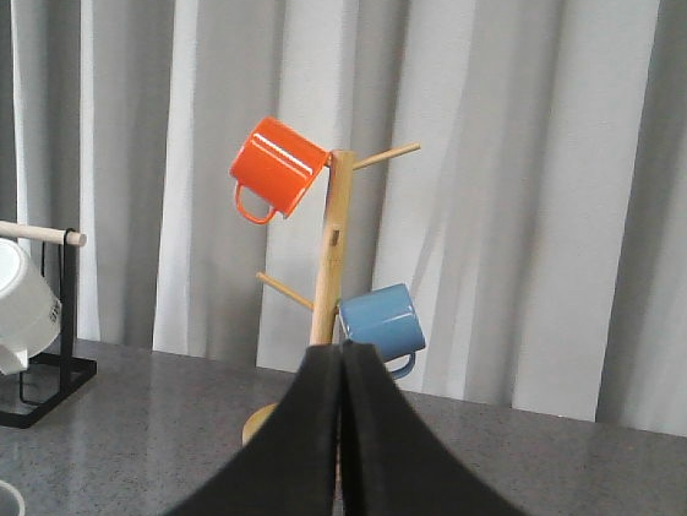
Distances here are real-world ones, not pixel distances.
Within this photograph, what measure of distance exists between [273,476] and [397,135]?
63.0 centimetres

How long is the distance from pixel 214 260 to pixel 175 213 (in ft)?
0.249

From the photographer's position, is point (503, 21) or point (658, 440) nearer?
point (503, 21)

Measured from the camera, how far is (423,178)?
2.213 ft

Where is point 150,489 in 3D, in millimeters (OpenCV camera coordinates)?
(-162, 193, 513)

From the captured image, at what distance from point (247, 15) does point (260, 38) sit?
0.028 meters

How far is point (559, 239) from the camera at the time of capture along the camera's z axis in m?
0.671

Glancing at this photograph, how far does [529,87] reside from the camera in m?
0.654

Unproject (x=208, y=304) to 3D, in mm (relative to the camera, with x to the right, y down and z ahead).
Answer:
(-171, 59, 766)

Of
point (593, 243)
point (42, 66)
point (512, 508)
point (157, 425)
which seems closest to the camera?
point (512, 508)

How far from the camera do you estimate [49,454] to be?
21.35 inches

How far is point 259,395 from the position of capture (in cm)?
68.9

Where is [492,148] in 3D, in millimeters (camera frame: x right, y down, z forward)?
(163, -119, 658)

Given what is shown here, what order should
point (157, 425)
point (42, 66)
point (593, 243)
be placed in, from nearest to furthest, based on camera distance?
point (157, 425) < point (593, 243) < point (42, 66)

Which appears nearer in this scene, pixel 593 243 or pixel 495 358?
pixel 593 243

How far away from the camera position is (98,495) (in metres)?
0.498

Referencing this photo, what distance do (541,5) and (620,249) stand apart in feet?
0.890

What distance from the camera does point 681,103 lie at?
63.3 centimetres

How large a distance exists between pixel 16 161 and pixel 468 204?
1.825ft

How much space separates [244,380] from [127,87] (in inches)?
14.81

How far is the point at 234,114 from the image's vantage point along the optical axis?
0.710 m

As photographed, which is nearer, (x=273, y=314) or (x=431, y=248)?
(x=431, y=248)

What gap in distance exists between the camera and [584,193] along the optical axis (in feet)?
2.146
